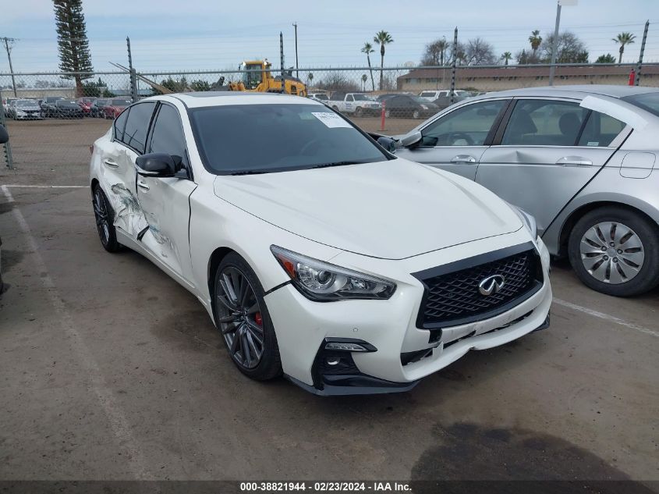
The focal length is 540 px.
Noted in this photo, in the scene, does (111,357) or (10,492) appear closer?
(10,492)

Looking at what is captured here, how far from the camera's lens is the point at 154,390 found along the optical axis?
3131 millimetres

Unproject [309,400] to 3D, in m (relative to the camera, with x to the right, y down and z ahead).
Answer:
(-0.11, 0.86, 3.03)

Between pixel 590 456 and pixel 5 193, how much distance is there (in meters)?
9.38

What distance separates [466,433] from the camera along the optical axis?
107 inches

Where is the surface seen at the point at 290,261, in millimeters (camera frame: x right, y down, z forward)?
(-190, 72, 2660)

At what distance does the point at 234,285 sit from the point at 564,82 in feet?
62.0

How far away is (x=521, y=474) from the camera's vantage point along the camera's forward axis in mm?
2439

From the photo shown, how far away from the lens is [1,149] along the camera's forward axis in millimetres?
14164

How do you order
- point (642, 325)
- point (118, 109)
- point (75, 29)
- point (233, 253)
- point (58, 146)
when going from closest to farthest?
1. point (233, 253)
2. point (642, 325)
3. point (58, 146)
4. point (118, 109)
5. point (75, 29)

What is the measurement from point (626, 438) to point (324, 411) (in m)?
1.51

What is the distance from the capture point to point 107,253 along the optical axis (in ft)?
18.6

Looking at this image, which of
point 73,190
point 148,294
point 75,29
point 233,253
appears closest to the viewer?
point 233,253

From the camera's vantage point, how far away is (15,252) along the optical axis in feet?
18.8

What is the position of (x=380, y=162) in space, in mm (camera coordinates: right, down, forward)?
(384, -629, 4066)

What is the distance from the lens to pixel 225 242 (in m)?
3.04

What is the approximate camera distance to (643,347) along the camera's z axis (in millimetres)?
3553

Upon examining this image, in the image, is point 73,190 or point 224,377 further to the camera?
point 73,190

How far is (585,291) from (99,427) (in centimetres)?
371

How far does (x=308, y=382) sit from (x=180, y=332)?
154 centimetres

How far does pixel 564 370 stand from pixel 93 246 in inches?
191

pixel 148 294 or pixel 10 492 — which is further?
pixel 148 294

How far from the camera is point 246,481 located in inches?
95.6
